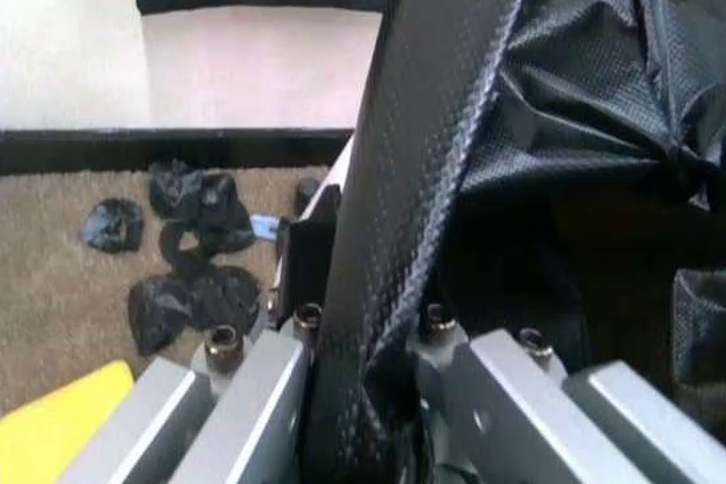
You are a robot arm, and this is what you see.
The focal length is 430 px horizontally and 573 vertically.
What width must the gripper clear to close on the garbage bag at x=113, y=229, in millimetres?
61 mm wide.

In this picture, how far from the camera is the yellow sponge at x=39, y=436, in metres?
It's roughly 0.357 m from the lens.

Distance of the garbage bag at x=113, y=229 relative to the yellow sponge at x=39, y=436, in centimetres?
About 17.7 cm, straight-line.

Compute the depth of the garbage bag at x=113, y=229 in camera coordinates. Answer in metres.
0.480 m or so.

